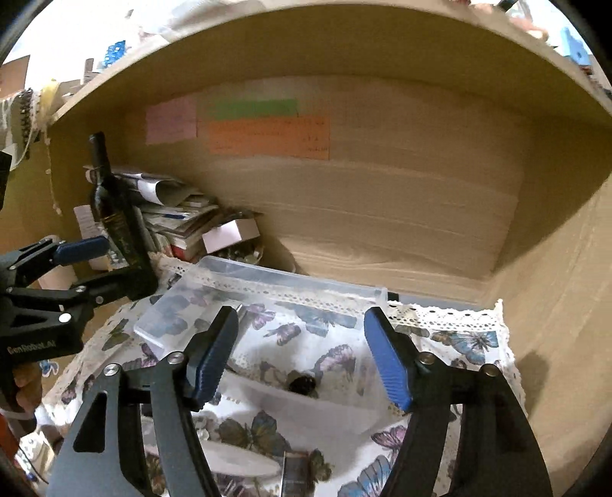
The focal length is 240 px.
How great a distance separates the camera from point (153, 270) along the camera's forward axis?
0.367 meters

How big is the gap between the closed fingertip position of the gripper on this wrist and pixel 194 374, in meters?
0.075

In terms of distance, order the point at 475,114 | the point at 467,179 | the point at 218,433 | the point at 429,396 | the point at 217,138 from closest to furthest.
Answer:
the point at 429,396 → the point at 218,433 → the point at 475,114 → the point at 467,179 → the point at 217,138

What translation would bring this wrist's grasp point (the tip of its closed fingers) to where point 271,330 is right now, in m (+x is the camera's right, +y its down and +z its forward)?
(-0.040, 0.068, 0.179)

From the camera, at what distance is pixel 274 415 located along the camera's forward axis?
0.670 feet

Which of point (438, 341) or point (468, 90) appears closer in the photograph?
point (468, 90)

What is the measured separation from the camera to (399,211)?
331 mm

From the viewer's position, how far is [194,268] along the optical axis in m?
0.315

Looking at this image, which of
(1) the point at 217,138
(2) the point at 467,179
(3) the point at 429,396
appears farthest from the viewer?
(1) the point at 217,138

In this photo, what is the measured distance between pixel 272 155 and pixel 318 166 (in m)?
0.074

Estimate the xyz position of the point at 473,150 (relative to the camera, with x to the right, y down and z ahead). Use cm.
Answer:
(24.6, -14.7, 24.4)

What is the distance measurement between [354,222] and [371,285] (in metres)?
0.122

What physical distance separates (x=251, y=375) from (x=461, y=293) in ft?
1.233

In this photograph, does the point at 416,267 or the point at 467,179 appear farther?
the point at 416,267

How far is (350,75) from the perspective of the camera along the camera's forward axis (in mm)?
246

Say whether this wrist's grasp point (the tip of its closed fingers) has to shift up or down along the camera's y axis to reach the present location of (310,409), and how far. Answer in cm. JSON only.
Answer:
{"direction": "down", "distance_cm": 12.9}

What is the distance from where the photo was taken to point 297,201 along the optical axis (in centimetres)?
37.5

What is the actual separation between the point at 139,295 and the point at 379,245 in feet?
1.370

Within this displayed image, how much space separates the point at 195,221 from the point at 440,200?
37.8 cm

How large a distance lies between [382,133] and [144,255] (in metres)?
0.418

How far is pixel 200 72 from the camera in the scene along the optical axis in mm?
261

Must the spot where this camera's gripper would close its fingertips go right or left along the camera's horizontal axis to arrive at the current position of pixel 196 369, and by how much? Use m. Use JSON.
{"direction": "left", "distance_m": 0.035}

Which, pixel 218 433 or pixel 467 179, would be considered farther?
pixel 467 179

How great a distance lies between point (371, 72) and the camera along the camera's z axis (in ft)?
0.752

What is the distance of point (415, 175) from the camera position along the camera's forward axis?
297 millimetres

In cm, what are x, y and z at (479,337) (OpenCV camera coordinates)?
(26.7, 12.5, 26.1)

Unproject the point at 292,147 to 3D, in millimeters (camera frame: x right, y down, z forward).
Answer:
(-12, -159, 331)
